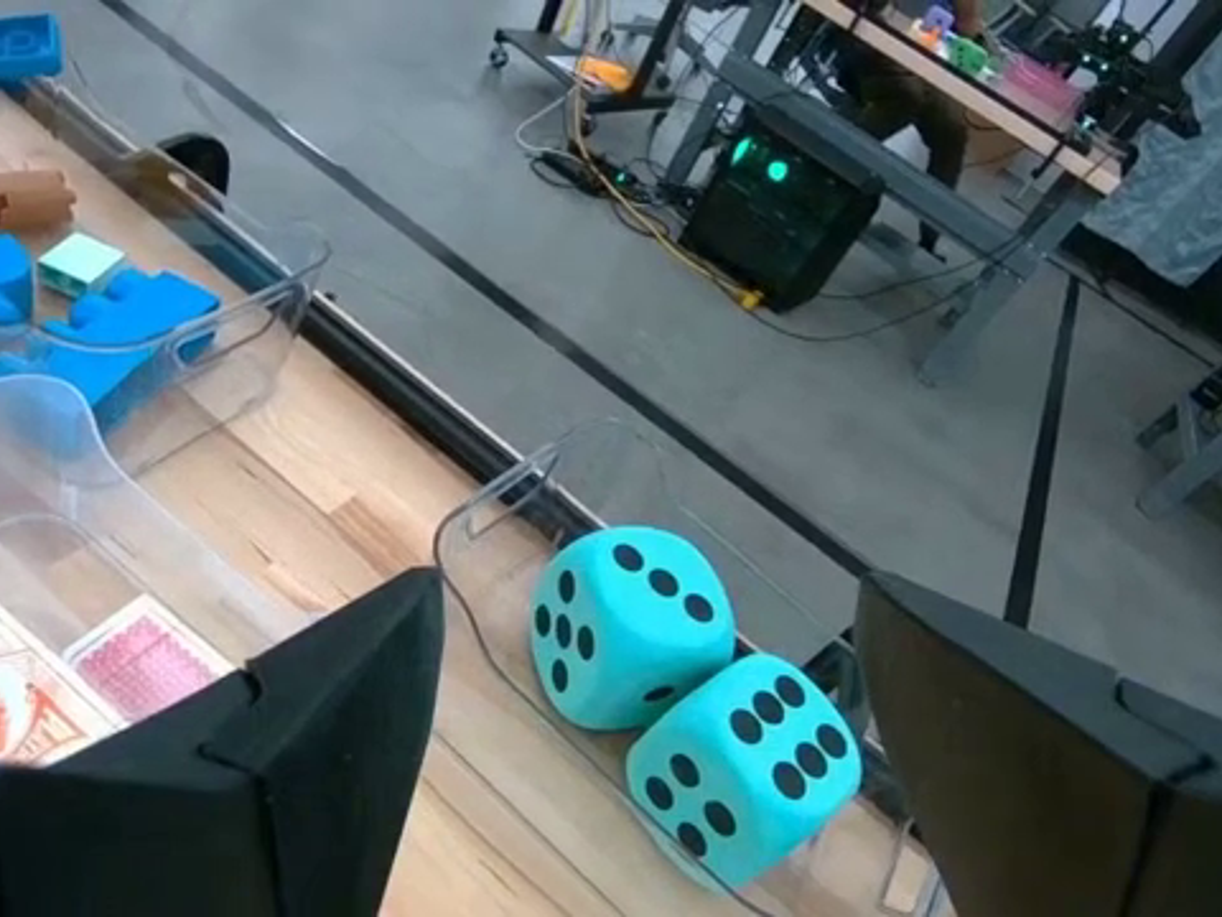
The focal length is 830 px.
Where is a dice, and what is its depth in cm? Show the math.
Pixel: (630, 612)
Opposite edges: (543, 684), (705, 560)
Span in pixels = √((705 − 543)² + (684 − 560)²) = 204 px
Physical span ≈ 10.6 cm
Distance = focal length × physical span ÷ span in pixels = 830 × 10.6 ÷ 204 = 43.1 cm
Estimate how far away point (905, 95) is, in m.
2.819
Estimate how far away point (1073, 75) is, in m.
2.805
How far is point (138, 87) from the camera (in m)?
2.323
